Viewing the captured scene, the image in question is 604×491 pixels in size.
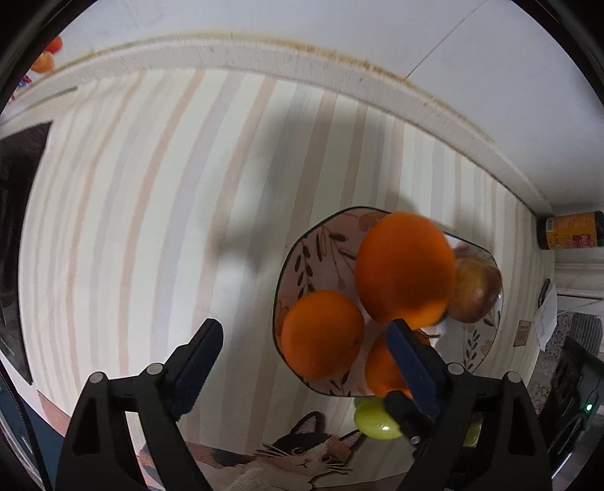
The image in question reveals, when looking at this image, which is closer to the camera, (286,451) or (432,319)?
(432,319)

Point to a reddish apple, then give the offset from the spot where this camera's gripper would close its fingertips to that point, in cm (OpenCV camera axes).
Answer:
[477,291], offset (14.9, -0.5, 2.4)

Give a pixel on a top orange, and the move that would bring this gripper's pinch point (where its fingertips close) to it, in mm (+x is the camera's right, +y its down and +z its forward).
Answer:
(404, 267), offset (58, -28, -8)

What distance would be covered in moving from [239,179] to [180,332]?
13.9cm

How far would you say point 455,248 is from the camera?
0.193m

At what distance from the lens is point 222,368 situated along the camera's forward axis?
0.576 feet

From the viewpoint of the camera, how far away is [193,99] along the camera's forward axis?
170 mm

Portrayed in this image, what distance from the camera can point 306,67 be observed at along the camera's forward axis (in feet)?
0.550

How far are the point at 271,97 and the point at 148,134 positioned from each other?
0.409 feet

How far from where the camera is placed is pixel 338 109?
19.7 centimetres

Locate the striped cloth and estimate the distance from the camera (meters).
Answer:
(150,212), 0.165 meters

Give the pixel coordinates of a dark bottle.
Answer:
(569,230)

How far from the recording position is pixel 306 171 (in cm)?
19.1

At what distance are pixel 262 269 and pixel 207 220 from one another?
0.061 metres

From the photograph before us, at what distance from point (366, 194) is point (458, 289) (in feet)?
0.395

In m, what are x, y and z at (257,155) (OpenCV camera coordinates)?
(-0.039, -0.087, 0.183)

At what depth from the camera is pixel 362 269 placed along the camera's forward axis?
0.138 m

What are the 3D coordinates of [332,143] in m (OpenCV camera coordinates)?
(0.027, -0.104, 0.195)

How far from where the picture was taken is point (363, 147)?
0.660 ft

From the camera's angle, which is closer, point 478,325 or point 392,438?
point 392,438

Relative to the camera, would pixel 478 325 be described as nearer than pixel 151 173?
No
